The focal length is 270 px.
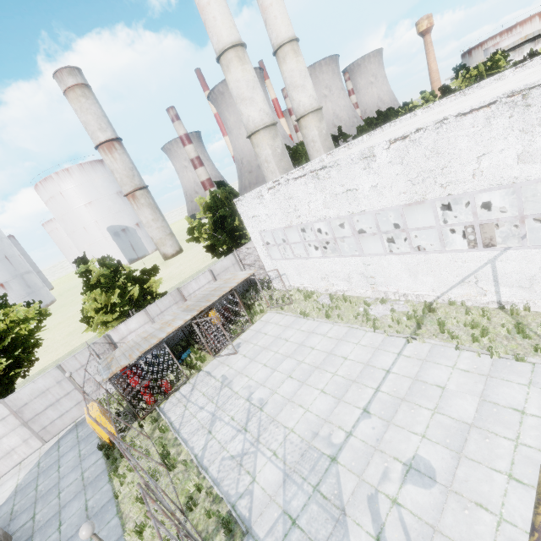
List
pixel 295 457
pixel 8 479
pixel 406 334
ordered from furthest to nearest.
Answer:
pixel 8 479
pixel 406 334
pixel 295 457

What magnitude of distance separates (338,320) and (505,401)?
25.9 feet

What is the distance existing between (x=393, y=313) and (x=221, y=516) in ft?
34.6

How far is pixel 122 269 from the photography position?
21.7 metres

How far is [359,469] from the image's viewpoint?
8.14 meters

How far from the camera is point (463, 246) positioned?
1652cm

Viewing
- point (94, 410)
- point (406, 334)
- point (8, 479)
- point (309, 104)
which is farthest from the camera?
point (309, 104)

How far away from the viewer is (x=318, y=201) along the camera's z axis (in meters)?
15.0

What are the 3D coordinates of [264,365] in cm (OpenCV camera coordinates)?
(-34, 507, 1442)

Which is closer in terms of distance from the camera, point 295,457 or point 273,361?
point 295,457

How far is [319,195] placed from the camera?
14.7 meters

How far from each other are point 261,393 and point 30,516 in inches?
442

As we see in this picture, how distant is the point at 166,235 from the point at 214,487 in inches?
2429

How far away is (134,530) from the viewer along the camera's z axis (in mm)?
9344

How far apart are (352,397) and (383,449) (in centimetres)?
220

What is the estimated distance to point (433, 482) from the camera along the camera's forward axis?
23.3 ft

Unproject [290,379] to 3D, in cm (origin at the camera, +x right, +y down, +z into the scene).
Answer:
(93, 511, 1272)

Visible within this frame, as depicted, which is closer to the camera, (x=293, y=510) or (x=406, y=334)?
(x=293, y=510)

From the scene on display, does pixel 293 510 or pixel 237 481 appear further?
pixel 237 481

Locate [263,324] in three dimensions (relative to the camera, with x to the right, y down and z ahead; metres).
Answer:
(-0.49, 3.66, 18.42)

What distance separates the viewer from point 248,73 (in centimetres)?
2194

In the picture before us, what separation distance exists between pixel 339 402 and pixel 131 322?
15.5 m

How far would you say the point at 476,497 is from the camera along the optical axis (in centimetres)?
656
